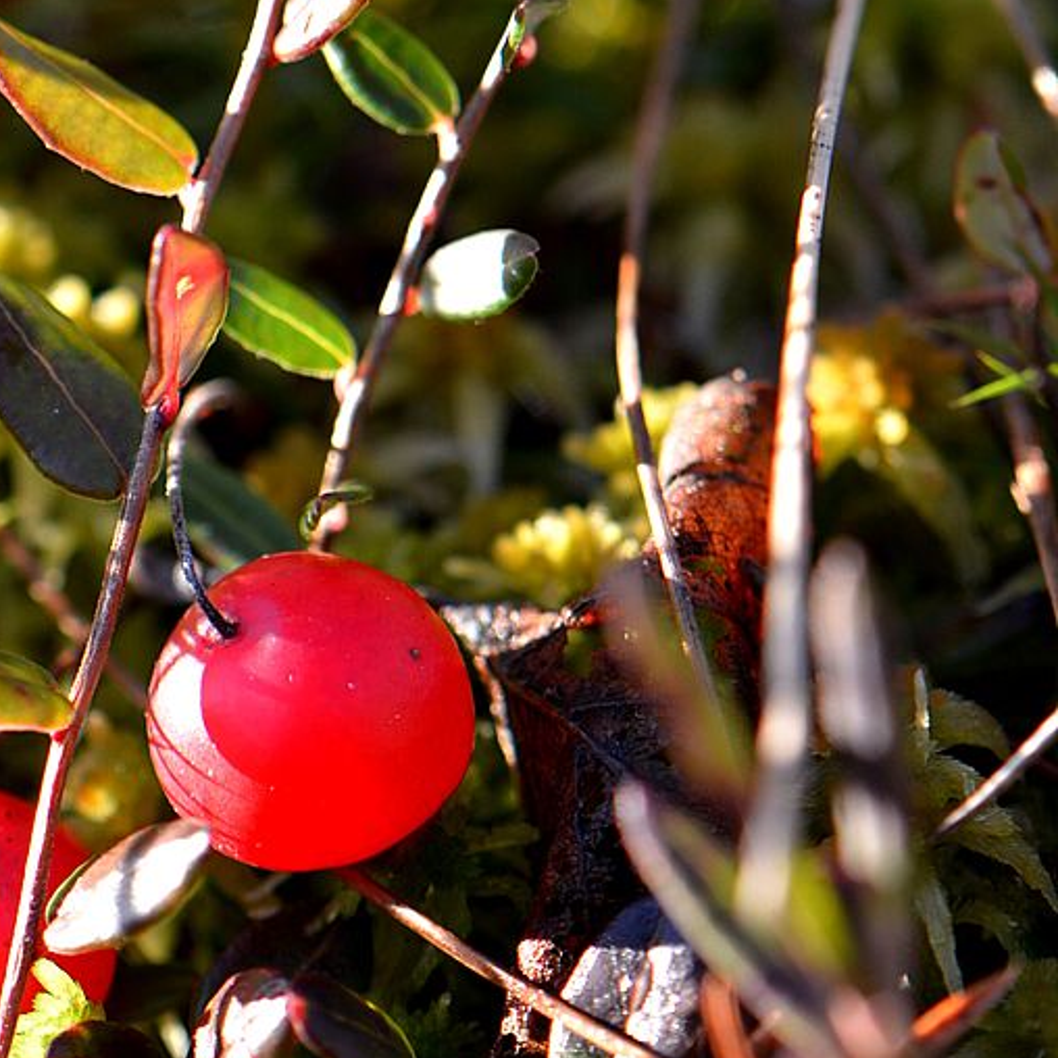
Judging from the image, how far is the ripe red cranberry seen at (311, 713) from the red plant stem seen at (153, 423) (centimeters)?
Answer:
Around 1.3 cm.
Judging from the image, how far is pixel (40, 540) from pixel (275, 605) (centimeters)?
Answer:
Around 3.4 cm.
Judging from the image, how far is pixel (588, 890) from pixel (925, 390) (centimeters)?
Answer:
Around 3.6 cm.
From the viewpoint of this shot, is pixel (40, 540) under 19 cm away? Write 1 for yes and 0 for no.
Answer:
1
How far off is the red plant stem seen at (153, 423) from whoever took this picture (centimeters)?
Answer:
Around 10.9 cm.
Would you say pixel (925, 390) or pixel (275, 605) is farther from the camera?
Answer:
Pixel (925, 390).
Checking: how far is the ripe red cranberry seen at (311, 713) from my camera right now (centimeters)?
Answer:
Around 10.4 cm.
